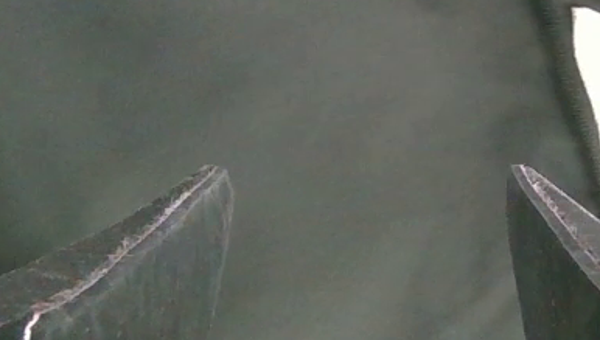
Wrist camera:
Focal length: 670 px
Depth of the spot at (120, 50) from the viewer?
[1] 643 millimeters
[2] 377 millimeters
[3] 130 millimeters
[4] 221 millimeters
4

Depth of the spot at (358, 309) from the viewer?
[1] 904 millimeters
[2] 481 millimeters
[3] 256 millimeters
3

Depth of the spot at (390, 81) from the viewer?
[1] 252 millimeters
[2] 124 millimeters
1

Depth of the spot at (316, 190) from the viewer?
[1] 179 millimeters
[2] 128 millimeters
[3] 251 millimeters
3

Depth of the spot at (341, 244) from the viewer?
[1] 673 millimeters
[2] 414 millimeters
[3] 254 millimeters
3

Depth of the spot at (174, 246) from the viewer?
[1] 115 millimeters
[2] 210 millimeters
1

